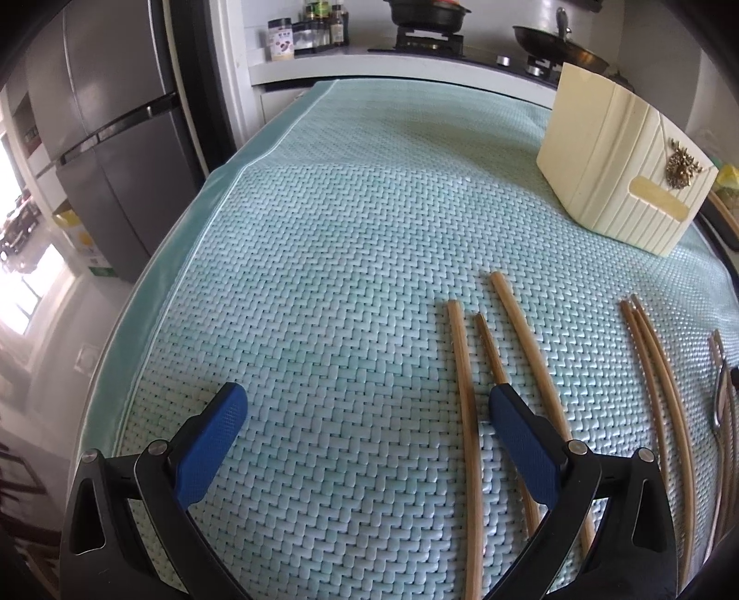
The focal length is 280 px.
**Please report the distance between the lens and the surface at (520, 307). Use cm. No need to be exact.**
The surface at (520, 307) sits about 14 centimeters away.

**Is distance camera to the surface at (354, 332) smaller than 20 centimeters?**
yep

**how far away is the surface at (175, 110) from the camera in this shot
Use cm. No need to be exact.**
Its depth is about 43 centimeters.

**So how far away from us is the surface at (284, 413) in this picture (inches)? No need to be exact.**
Somewhere near 4 inches.

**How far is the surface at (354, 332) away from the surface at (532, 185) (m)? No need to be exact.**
approx 0.21 meters

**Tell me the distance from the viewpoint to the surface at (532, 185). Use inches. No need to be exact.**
Estimated at 8 inches.

